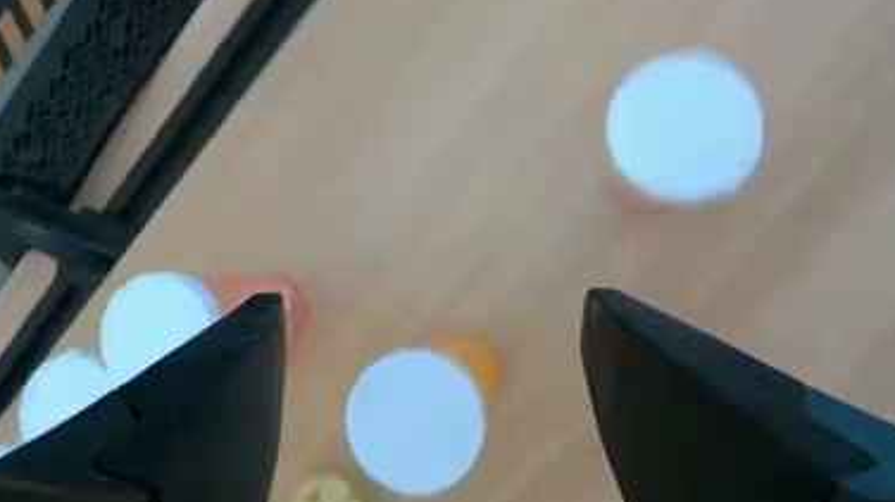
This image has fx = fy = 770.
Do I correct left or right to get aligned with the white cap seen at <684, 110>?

Right

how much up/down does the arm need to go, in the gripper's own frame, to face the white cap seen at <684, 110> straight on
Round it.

Up: 1 inch

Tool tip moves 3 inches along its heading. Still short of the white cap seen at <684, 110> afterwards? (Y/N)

N

